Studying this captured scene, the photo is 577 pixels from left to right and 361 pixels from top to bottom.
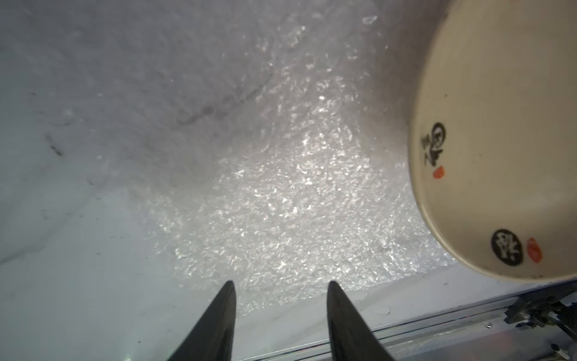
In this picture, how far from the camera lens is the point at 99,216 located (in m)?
0.114

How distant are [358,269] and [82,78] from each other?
0.699 ft

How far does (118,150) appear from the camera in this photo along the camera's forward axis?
9.8 cm

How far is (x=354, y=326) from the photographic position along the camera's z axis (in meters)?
0.067

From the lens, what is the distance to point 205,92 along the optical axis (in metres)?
0.092

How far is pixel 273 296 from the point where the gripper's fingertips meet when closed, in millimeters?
99

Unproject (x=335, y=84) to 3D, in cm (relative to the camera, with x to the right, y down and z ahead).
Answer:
(2.5, -4.3, 10.0)

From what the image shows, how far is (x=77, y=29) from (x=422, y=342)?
1.526ft

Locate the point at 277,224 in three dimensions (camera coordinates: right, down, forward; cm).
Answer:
(-0.6, 3.0, 13.9)

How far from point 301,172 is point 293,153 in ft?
0.043

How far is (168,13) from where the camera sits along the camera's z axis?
7.7cm

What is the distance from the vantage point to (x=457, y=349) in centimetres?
34.9

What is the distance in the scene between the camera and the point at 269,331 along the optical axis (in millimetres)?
211

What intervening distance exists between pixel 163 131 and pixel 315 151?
7.9 cm

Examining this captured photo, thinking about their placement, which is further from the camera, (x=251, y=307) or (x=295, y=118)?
(x=251, y=307)

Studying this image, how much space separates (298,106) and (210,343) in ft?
0.313

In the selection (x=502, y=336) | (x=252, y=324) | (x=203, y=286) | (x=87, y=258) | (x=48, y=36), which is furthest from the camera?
(x=502, y=336)

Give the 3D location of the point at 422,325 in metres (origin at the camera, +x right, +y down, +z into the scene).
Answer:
(0.187, 0.189, 0.275)

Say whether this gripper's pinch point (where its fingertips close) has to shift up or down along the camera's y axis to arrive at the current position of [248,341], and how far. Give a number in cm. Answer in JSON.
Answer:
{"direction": "down", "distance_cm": 11.4}

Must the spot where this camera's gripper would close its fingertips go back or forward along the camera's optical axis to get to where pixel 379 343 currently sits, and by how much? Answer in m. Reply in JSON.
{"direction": "back", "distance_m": 0.034}

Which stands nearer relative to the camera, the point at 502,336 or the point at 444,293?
the point at 444,293

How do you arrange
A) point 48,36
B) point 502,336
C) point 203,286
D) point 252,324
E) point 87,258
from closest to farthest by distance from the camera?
point 48,36, point 87,258, point 203,286, point 252,324, point 502,336

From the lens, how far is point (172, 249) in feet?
0.443

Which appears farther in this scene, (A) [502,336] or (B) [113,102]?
(A) [502,336]

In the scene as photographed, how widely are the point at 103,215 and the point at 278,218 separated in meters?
0.101

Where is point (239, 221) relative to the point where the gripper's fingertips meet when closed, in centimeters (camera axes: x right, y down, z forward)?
(-3.0, -2.3, 3.7)

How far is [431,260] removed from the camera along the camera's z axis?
0.638 ft
